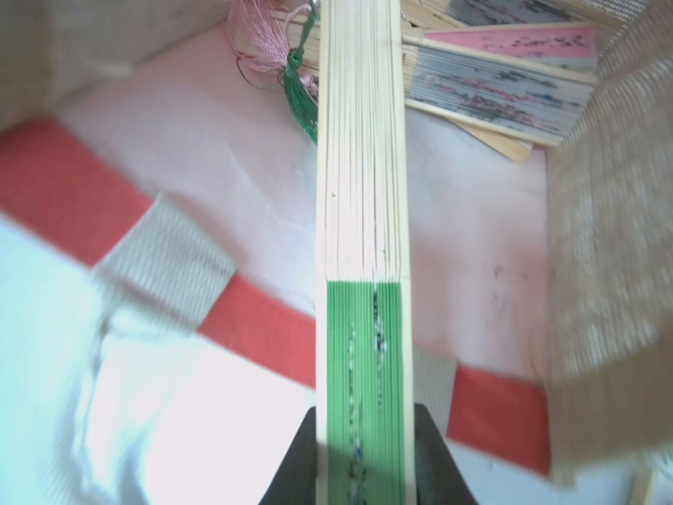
**Does the surface at (369,32) fall at a range of less than 20 cm from the camera?**
Yes

**Calculate the distance from the surface at (431,426) to the surface at (369,32). Answer in cm.**
~11.3 cm

**Which of the surface at (341,469) or the surface at (161,421) is the shorter distance from the camera?**
The surface at (341,469) is nearer the lens.

